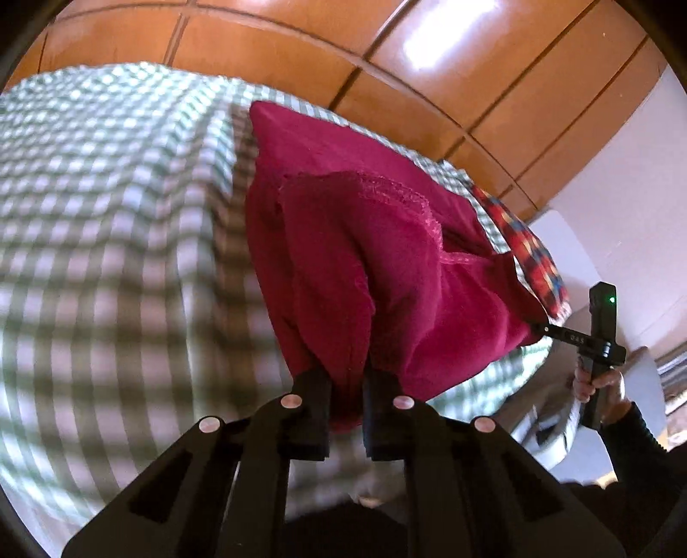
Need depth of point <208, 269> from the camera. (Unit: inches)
Its depth is about 5.3 in.
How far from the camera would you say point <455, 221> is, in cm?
Looks like 35.7 cm.
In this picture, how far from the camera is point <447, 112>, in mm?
About 552 mm from the camera.
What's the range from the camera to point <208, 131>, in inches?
8.2 in or so.
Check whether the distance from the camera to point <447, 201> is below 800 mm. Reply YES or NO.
YES
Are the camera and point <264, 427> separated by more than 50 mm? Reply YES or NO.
YES
